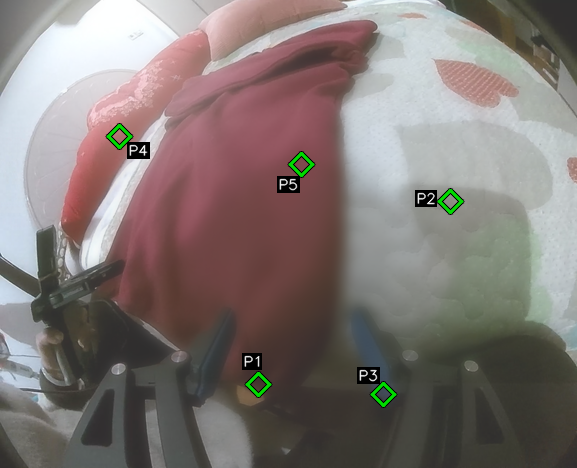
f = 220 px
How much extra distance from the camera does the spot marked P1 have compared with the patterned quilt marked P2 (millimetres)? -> 28
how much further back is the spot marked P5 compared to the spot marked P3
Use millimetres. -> 78
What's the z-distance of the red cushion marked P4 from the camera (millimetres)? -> 408
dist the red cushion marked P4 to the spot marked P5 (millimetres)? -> 602
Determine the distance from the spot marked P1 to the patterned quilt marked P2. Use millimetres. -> 157
